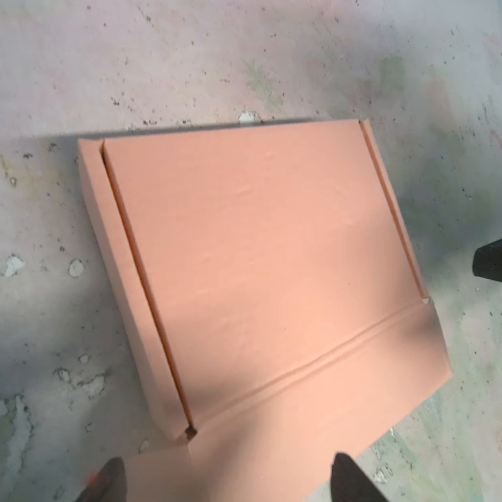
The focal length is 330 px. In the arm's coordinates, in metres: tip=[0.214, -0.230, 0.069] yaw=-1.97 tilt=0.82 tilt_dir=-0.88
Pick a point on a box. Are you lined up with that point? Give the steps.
Box: at (256, 273)
Going straight down, the gripper lands at: (196, 455)
Gap right in the image ≈ 0.025 m
Gap up in the image ≈ 0.062 m
Image right, in the arm's axes = (cos(yaw), sin(yaw)) = (cos(-1.97), sin(-1.97)) = (-0.389, -0.921)
Image up, in the arm's axes = (-sin(yaw), cos(yaw)) = (0.921, -0.389)
Move = gap right × image right + gap up × image up = 0.025 × (-0.389, -0.921) + 0.062 × (0.921, -0.389) = (0.047, -0.047) m
New position = tip + move = (0.214, -0.230) + (0.047, -0.047) = (0.261, -0.277) m
Distance to move = √(0.047² + (-0.047)²) = 0.066 m
Lined up (within 0.02 m)? 0.066 ≥ 0.02, so no
